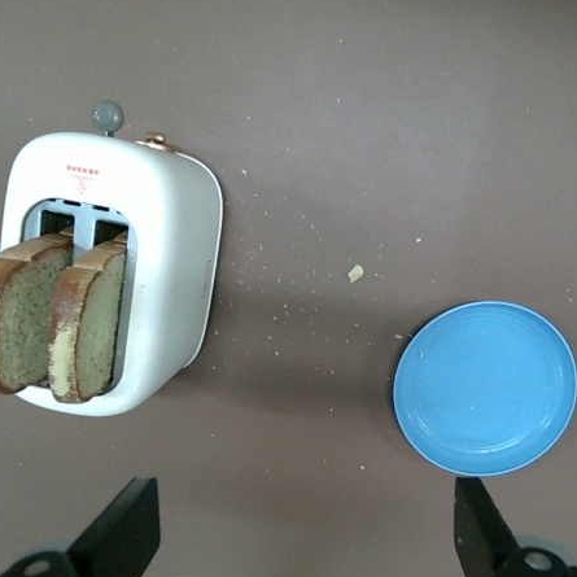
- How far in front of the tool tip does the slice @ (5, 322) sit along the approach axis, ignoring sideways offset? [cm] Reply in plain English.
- In the gripper's forward direction, the gap from the tips to the slice @ (5, 322) measures 16.4 centimeters.
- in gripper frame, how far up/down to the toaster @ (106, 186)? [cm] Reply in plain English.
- The TCP, moving up or down in the tool frame to center on the toaster @ (106, 186), needs to go 12.7 centimeters up.
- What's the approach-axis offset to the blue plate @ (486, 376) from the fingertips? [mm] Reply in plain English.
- Moving straight along its axis, the tool tip reaches the level of the blue plate @ (486, 376) after 385 millimeters.
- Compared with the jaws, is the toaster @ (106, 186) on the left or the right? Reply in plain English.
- The side of the gripper that the toaster @ (106, 186) is on is the left.
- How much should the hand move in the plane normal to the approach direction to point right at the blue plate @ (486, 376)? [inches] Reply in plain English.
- The in-plane displacement from the gripper axis to the blue plate @ (486, 376) amounts to 6.7 inches to the right and 2.3 inches down.
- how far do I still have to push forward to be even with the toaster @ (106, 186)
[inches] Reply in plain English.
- Along the gripper's pointing direction, the toaster @ (106, 186) lies ahead of the fingertips by 8.4 inches.
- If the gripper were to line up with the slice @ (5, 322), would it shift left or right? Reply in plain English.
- To grasp the slice @ (5, 322), the jaws have to slide left.
